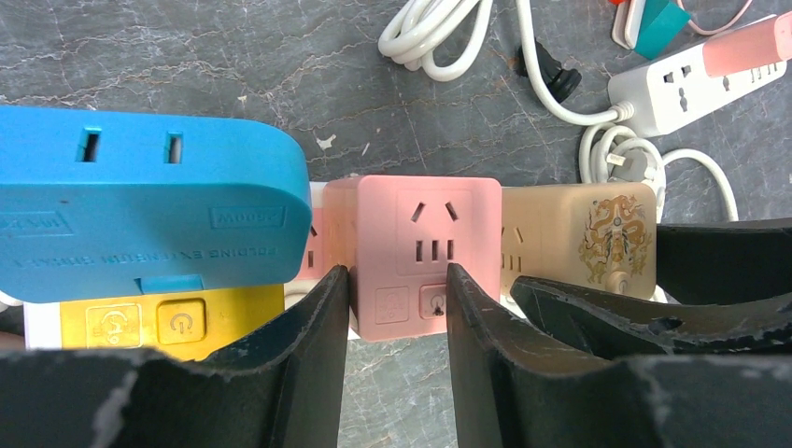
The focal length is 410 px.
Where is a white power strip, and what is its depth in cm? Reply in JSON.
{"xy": [669, 89], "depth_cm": 27.2}
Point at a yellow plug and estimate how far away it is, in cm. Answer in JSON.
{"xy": [185, 324], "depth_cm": 11.8}
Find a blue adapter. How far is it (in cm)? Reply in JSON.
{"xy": [155, 203], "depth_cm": 7.3}
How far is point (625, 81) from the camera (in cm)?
27.9
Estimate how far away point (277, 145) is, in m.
0.083
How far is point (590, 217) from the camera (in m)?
0.166
